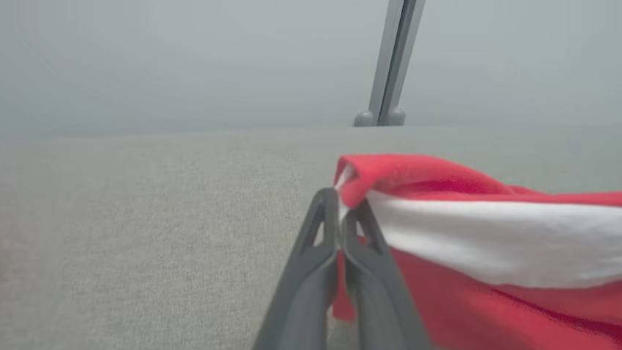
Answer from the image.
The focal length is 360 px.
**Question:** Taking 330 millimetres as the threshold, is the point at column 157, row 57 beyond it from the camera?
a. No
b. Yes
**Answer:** b

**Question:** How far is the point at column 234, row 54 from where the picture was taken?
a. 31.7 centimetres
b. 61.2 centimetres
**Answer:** b

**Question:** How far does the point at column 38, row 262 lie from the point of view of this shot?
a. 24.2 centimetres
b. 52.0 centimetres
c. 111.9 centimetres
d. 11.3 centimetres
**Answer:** a

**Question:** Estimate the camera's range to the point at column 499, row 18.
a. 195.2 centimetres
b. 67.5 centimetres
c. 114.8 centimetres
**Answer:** b

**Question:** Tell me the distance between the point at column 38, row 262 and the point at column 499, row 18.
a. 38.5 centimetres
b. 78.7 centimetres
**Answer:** b

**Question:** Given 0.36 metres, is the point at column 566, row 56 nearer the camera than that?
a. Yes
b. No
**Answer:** b

